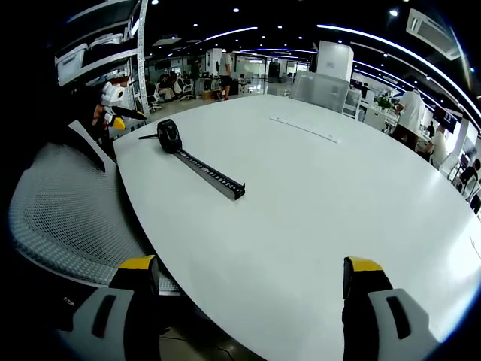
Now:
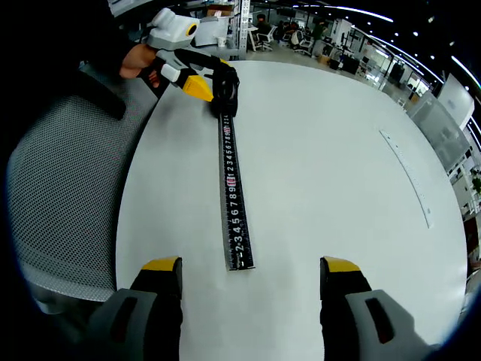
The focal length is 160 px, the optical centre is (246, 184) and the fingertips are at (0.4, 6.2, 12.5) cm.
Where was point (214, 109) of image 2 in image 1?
[167, 149]
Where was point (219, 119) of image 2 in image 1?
[175, 153]
